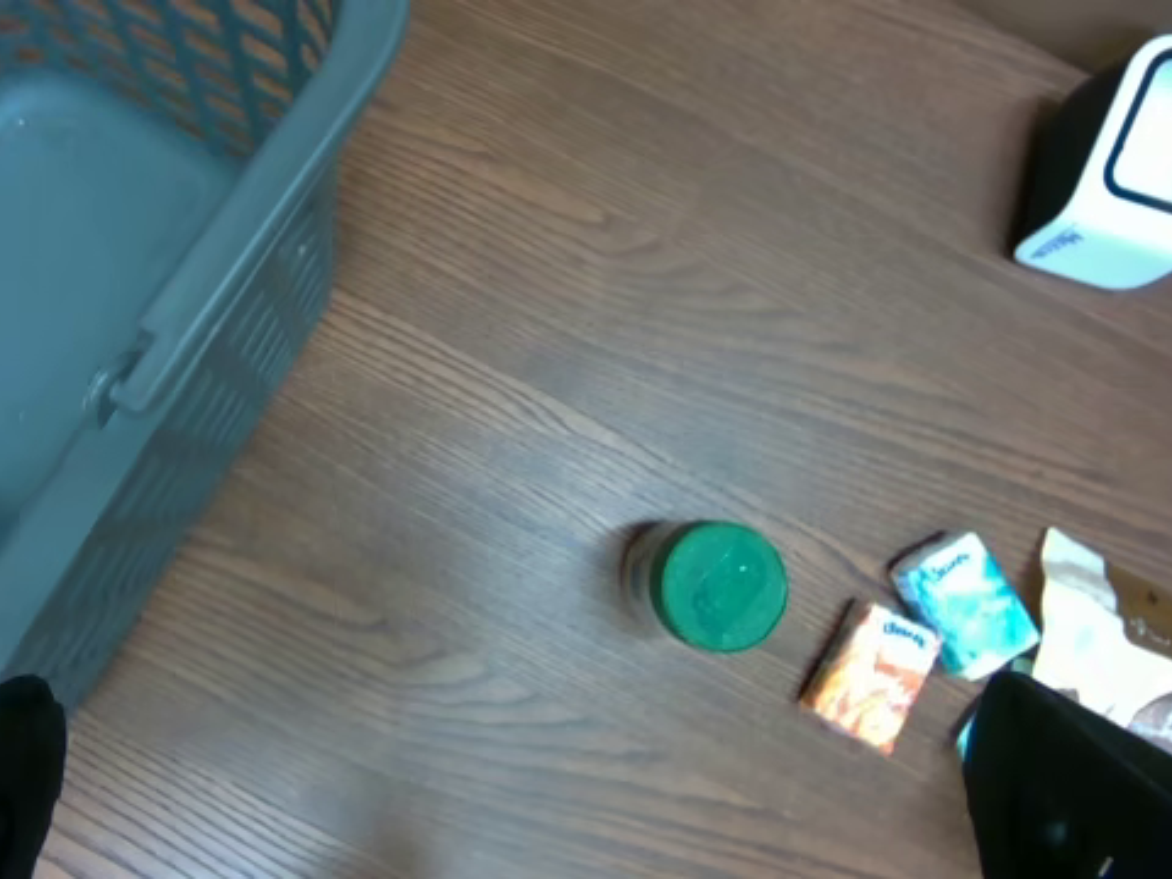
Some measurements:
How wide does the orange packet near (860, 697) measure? 55 millimeters.
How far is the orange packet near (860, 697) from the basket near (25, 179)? 580 millimeters.
